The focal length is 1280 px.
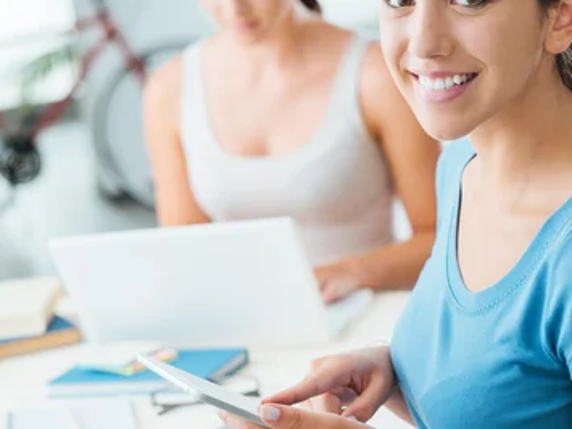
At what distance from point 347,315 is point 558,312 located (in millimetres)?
805

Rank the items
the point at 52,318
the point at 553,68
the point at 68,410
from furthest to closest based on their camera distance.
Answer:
the point at 52,318 → the point at 68,410 → the point at 553,68

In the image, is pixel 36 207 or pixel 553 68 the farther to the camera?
pixel 36 207

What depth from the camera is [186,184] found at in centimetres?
236

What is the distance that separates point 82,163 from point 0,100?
556mm

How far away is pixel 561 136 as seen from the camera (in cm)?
118

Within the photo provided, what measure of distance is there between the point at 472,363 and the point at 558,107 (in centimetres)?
25

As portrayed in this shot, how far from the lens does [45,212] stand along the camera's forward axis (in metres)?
6.07

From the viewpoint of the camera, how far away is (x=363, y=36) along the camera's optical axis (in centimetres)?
229

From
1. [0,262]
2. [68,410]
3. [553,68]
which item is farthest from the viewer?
[0,262]

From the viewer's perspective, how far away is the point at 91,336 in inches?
74.9

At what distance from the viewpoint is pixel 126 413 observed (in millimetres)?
1588

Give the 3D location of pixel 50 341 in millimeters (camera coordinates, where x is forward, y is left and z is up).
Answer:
(1928, 352, -189)

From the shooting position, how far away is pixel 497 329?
1.14m

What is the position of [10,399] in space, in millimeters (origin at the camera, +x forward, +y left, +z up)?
(1727, 369, -247)

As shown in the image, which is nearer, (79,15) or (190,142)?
(190,142)

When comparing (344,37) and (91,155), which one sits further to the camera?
(91,155)

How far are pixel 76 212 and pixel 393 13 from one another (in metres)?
4.85

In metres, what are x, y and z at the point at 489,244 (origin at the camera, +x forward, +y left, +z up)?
(1.23, -0.19, -0.03)

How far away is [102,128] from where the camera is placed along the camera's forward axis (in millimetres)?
5970

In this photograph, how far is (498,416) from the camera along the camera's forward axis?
1148 mm

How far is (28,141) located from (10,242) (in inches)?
18.2

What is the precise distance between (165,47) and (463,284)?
4.66 metres
